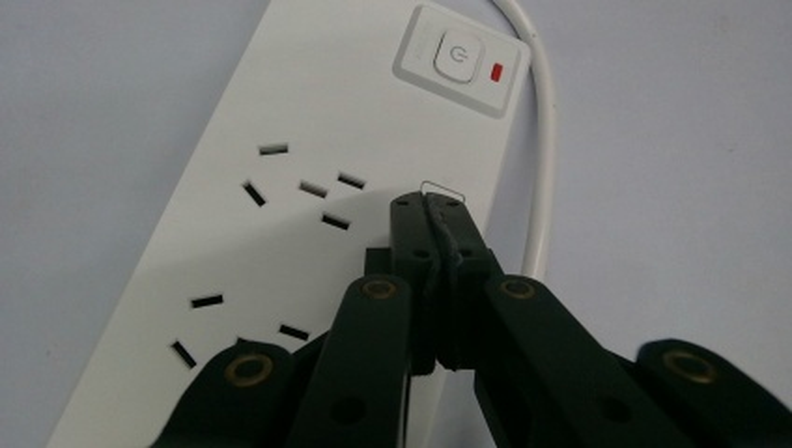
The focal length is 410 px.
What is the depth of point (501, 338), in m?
0.067
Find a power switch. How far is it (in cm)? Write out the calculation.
Location: (458, 58)
Endpoints: (440, 50), (479, 63)
Span in pixels = √((479 - 440)² + (63 - 50)²) = 41 px
Actual span ≈ 1.3 cm
Distance from the camera = focal length · actual span / span in pixels = 410 · 1.3 / 41 = 13.0 cm
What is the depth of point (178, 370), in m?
0.098
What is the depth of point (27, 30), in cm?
13.2
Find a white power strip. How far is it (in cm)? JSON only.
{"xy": [350, 118], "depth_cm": 12.0}
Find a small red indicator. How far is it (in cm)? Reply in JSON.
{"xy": [495, 68], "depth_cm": 13.2}
